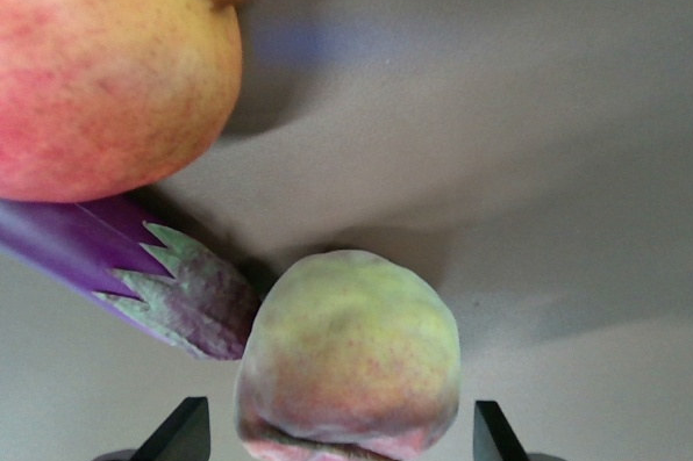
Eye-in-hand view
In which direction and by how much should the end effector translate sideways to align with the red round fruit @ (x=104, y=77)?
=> Left: 0.036 m.
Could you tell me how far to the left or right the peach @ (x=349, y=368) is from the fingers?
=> Right: 0.004 m.
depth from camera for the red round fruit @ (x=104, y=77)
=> 0.076 m.
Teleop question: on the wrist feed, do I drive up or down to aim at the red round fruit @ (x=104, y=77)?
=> Up.
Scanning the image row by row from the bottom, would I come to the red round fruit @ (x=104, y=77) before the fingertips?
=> No.
